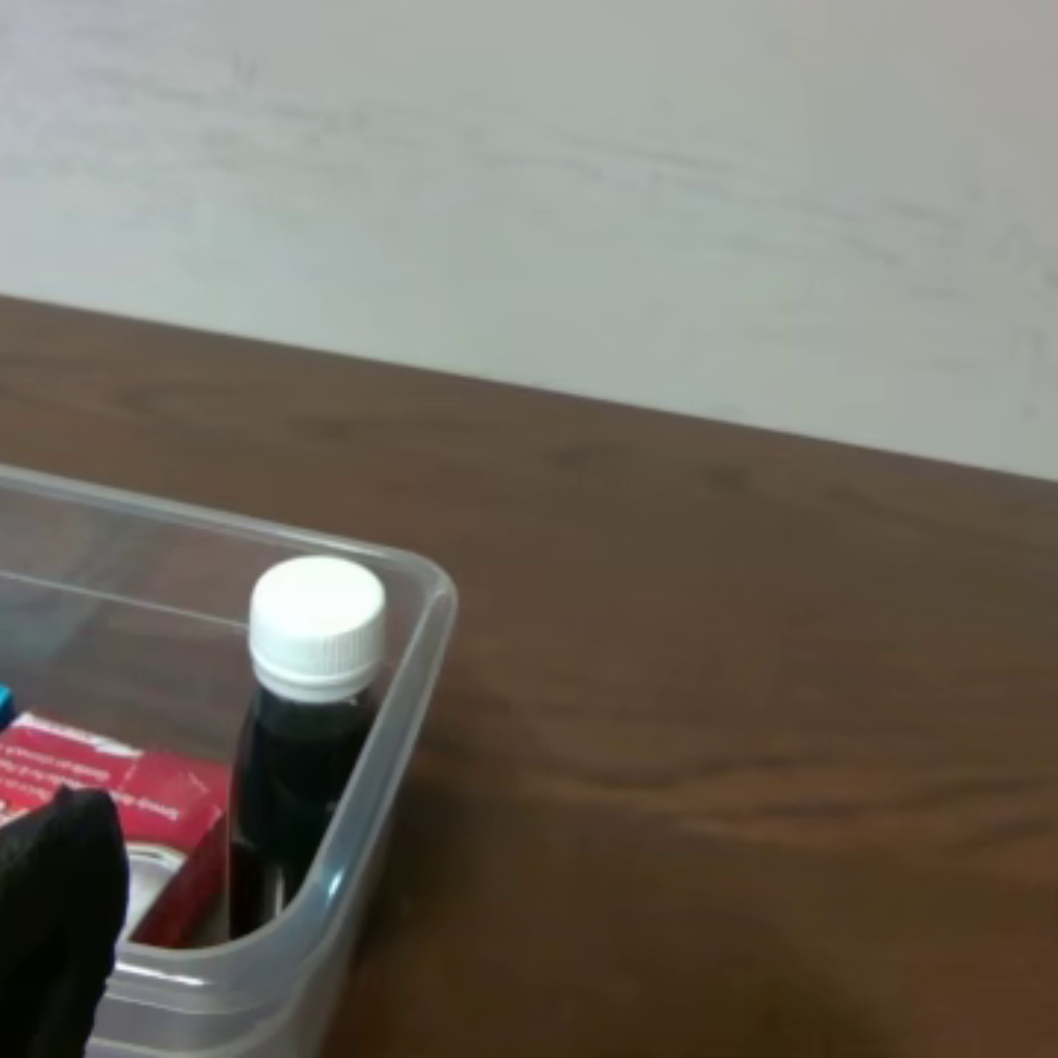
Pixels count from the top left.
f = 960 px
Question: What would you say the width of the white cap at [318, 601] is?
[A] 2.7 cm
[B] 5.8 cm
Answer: A

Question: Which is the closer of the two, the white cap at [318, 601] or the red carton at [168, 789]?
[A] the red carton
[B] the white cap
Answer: B

